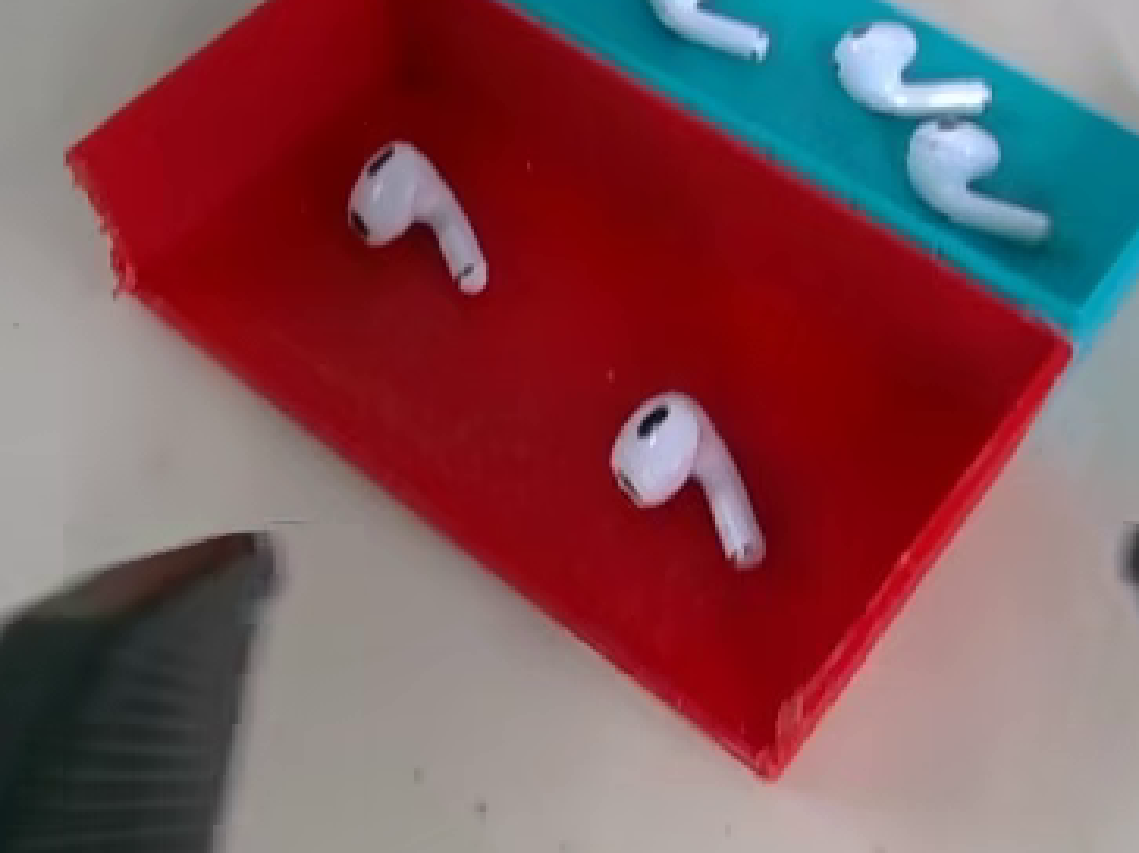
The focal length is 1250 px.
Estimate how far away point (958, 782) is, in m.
0.222
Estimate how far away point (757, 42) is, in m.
0.289
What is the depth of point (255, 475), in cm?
25.2
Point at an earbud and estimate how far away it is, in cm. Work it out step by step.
Pixel: (396, 192)
Edges: (365, 169), (483, 286)
Span in pixels = √((483 − 365)² + (286 − 169)²) = 166 px
Physical span ≈ 3.4 cm
Depth = focal length × physical span / span in pixels = 1250 × 3.4 / 166 = 25.6 cm
